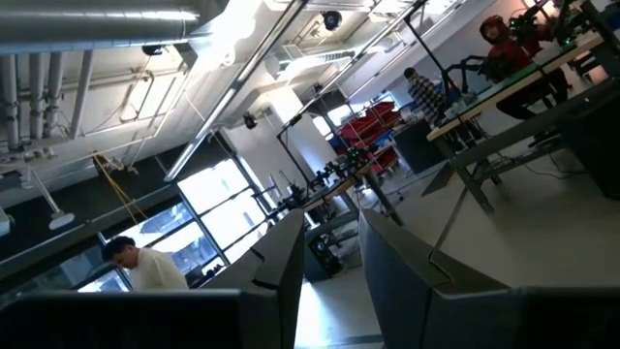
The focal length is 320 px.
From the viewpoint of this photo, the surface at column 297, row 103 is 544.2 centimetres away.
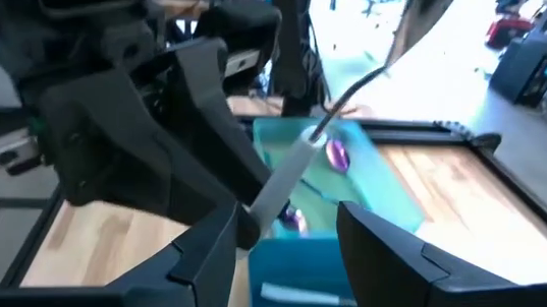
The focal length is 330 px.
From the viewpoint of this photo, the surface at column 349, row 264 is 9.6 centimetres away.
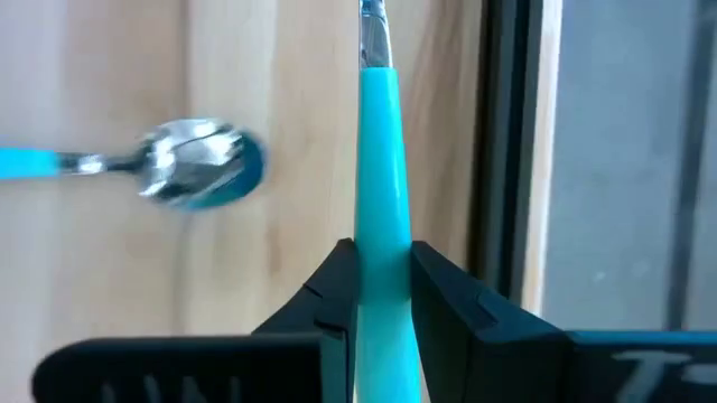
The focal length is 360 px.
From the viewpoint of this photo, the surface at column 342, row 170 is 16.7 centimetres away.
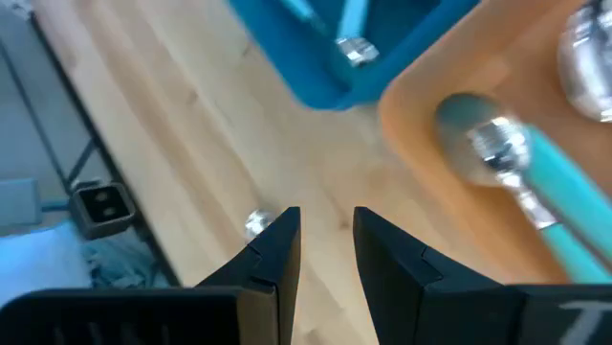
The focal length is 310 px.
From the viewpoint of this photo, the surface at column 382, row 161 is 20.1 centimetres away.
